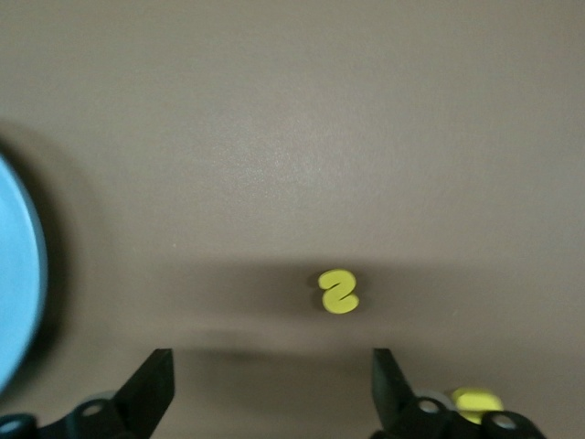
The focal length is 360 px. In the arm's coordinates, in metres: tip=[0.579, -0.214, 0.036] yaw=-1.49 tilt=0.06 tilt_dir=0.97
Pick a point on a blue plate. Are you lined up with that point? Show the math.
Blue plate: at (23, 251)
Spot straight below the gripper: (281, 324)
Error right in the picture: about -0.145 m
Error up in the picture: about 0.048 m
Picture right, in the arm's axes = (cos(yaw), sin(yaw)) = (cos(-1.49), sin(-1.49)) = (0.081, -0.997)
Picture up, in the arm's axes = (-sin(yaw), cos(yaw)) = (0.997, 0.081)
Move = error right * picture right + error up * picture up = -0.145 * (0.081, -0.997) + 0.048 * (0.997, 0.081) = (0.036, 0.148) m
Target = tip + move = (0.579, -0.214) + (0.036, 0.148) = (0.615, -0.066) m
Length of the move = sqrt(0.036^2 + 0.148^2) = 0.152 m
Lined up (within 0.02 m)? 0.152 >= 0.02, so no
